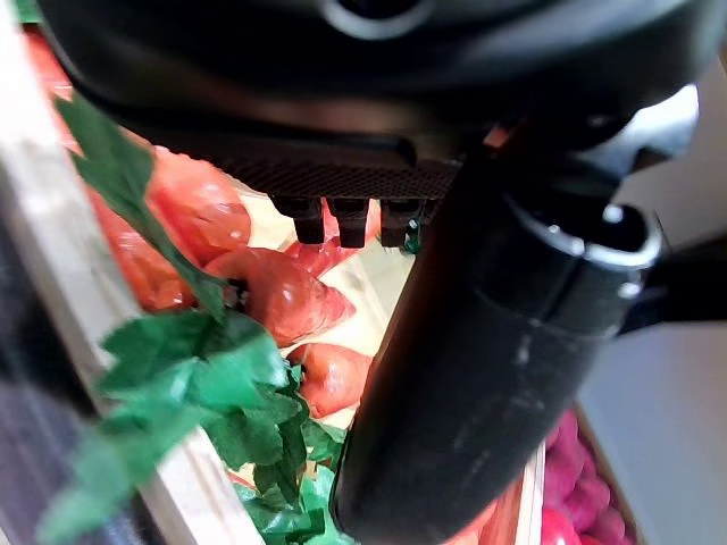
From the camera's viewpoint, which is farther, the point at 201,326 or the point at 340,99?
the point at 201,326

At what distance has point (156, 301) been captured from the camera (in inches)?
4.06

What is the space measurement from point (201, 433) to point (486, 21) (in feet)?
0.33

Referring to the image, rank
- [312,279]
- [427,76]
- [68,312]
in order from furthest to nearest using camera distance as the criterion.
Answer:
[312,279] → [68,312] → [427,76]

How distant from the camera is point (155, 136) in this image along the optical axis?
5.4 centimetres

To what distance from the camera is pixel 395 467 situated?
0.214 feet

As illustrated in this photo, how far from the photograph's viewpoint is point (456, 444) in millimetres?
61

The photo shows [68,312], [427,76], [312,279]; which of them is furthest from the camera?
[312,279]

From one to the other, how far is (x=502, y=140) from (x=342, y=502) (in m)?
0.08

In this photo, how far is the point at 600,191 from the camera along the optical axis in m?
0.05

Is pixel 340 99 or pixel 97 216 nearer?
pixel 340 99

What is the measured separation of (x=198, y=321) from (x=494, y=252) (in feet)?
0.27

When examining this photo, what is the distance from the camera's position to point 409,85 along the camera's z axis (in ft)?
0.14

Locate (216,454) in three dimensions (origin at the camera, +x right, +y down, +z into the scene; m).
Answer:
(-0.041, 0.042, 0.088)

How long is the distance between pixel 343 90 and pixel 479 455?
6.2 centimetres

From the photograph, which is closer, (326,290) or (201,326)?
(201,326)

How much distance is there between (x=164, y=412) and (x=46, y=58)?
0.387 feet

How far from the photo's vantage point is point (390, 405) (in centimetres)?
6.1

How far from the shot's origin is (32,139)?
8.9 cm

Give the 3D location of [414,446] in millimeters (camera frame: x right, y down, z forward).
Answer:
(6, 29, 62)

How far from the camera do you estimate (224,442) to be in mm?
91

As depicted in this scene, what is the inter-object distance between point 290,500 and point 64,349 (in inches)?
2.98

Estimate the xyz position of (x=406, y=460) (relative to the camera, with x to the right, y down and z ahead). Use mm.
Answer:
(5, 32, 64)
